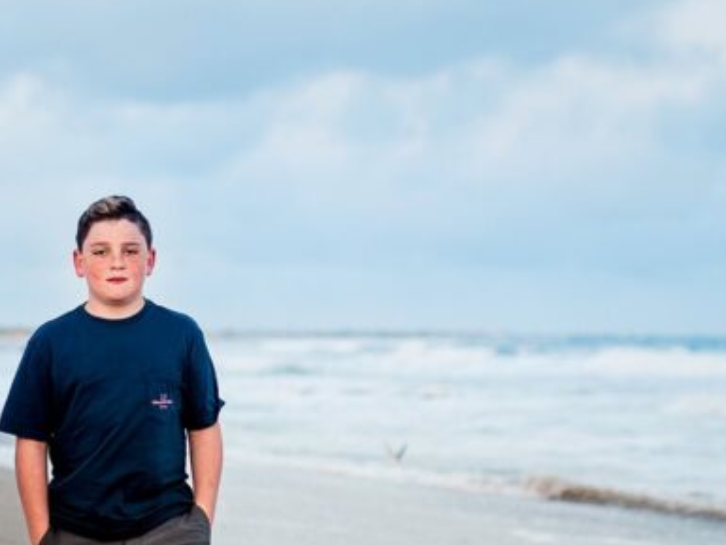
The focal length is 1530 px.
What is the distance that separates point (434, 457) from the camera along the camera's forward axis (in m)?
18.1

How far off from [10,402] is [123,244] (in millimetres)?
498

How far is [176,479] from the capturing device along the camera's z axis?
13.1 feet

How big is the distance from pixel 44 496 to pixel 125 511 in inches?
8.8

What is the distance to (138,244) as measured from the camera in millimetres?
3988

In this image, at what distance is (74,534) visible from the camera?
3.96 metres

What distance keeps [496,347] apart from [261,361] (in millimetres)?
16630

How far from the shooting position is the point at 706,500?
47.4ft

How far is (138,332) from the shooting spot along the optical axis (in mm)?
3995

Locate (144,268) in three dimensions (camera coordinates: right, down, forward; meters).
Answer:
(-0.58, -0.01, 4.02)

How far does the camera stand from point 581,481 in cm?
1547

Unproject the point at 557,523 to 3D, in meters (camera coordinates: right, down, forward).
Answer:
(1.60, 2.07, 12.70)

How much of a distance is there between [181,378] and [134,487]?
12.2 inches

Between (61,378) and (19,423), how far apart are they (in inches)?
6.1

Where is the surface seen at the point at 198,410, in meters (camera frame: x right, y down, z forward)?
(-0.44, 0.36, 4.03)

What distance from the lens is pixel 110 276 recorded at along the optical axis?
395 cm

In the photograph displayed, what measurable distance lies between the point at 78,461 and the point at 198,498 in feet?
1.12

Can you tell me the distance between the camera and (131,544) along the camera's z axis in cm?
393
